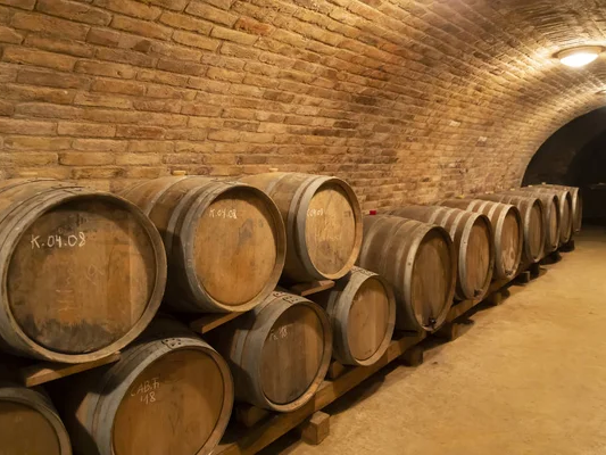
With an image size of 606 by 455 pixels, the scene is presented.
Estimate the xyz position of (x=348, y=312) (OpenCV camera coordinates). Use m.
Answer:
(0.30, 0.56, 3.09)

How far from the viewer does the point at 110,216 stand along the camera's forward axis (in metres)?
1.86

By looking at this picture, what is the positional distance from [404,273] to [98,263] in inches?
95.3

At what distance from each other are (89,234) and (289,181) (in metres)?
1.48

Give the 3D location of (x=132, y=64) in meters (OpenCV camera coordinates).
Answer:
(-0.97, -0.93, 2.62)

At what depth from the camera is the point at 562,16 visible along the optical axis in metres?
4.29

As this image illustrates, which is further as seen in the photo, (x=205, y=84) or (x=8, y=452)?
(x=205, y=84)

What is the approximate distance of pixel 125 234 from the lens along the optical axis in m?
1.90

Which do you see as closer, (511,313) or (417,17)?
(417,17)

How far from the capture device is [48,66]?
2309 mm

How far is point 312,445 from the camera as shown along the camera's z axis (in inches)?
113

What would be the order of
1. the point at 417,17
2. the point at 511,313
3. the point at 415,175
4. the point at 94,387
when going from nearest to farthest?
the point at 94,387 < the point at 417,17 < the point at 511,313 < the point at 415,175

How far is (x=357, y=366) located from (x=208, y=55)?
2.35 metres

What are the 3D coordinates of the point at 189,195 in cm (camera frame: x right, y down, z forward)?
(-57, -16, 232)

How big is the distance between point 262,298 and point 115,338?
0.84 meters

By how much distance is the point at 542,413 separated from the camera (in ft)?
10.6

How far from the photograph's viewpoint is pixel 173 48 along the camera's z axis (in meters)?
2.71

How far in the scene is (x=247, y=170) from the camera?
378 cm

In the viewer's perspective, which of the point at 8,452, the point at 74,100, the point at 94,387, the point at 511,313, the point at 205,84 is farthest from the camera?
the point at 511,313

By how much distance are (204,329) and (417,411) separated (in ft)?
5.84

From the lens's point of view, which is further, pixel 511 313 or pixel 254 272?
pixel 511 313

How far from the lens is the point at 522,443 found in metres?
2.89

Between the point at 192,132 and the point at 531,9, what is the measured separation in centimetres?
310
